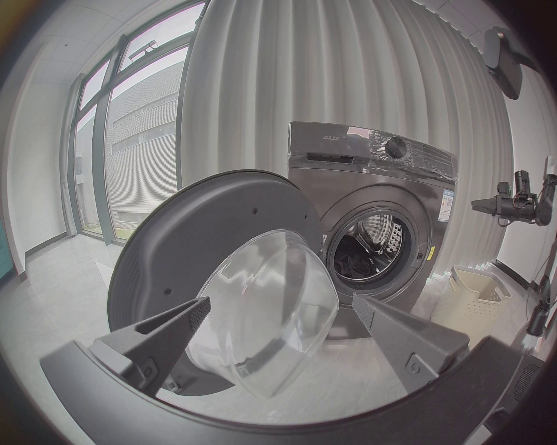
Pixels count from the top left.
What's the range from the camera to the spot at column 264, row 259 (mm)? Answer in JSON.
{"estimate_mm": 198}
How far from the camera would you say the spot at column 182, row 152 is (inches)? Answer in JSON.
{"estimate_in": 29.6}
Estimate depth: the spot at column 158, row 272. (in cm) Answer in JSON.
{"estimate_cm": 10.7}
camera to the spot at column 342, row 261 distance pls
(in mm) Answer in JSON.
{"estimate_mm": 597}
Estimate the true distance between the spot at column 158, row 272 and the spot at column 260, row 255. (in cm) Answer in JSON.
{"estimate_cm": 12.0}
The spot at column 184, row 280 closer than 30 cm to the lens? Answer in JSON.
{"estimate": true}
